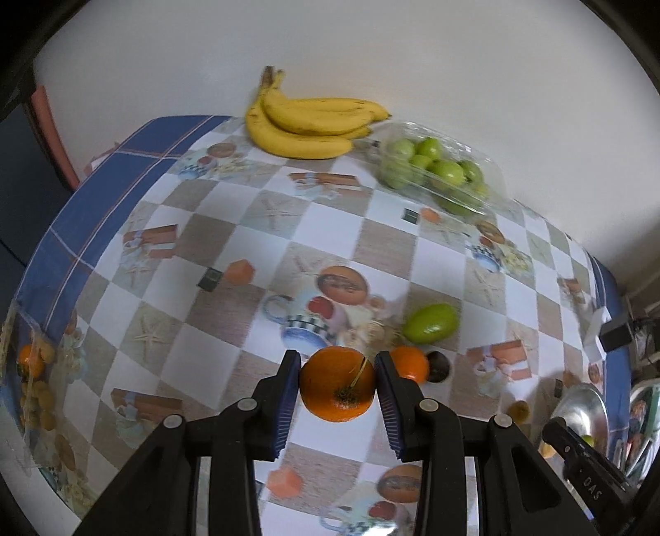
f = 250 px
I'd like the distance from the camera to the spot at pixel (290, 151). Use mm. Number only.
314

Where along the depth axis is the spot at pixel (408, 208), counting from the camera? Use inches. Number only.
12.0

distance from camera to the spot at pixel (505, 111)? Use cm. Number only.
24.9

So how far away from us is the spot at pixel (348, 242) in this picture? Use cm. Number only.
27.0

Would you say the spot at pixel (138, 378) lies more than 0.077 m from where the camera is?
Yes.

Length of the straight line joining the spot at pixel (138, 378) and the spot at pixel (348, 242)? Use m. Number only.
0.262

